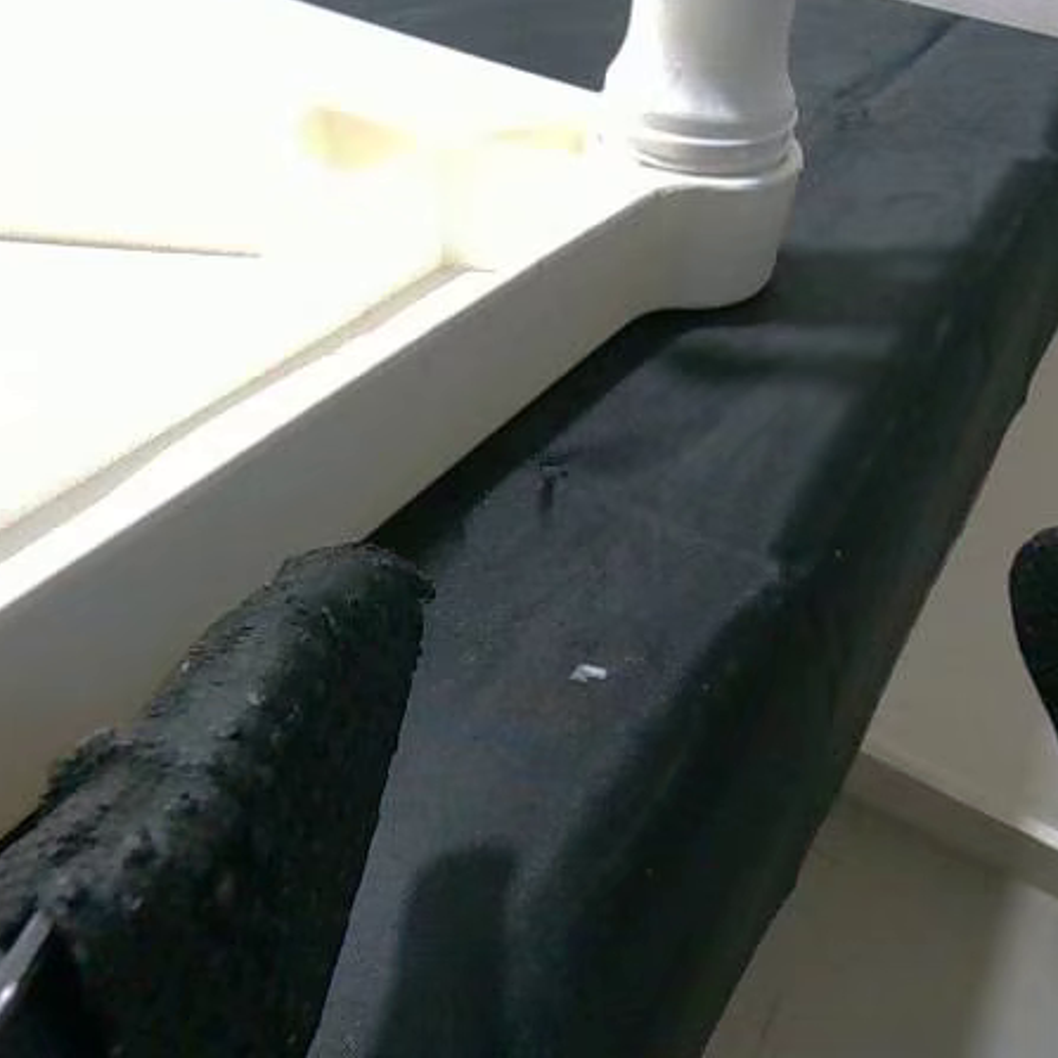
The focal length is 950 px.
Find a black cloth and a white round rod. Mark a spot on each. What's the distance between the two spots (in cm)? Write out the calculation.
Black cloth: at (720, 519), depth ≈ 18.8 cm
White round rod: at (699, 93), depth ≈ 20.2 cm
Offset across the image ≈ 9.1 cm
Depth offset = 20.2 − 18.8 = 1.4 cm
Distance = √(offset across the image² + depth offset²) = √(9.1² + 1.4²) = 9.2 cm
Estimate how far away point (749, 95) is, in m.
0.205
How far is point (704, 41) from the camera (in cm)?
19.8
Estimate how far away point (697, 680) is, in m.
0.158
